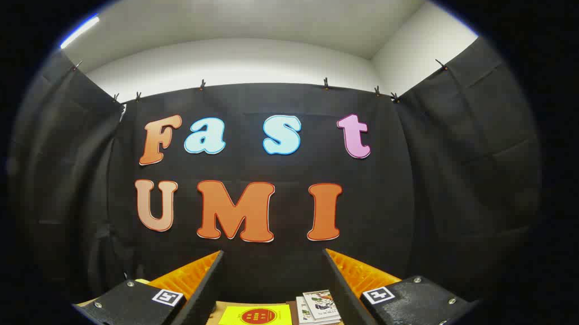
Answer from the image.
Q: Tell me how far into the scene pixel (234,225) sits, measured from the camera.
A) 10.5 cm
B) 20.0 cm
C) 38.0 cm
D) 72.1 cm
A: D) 72.1 cm
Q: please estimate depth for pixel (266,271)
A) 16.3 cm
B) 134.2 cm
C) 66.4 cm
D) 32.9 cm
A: C) 66.4 cm
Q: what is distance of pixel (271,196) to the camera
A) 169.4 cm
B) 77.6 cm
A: B) 77.6 cm
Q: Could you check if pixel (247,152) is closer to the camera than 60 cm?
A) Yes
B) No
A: B) No
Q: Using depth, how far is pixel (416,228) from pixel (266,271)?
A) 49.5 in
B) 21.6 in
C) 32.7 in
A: C) 32.7 in
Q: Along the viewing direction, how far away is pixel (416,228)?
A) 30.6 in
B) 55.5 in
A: A) 30.6 in
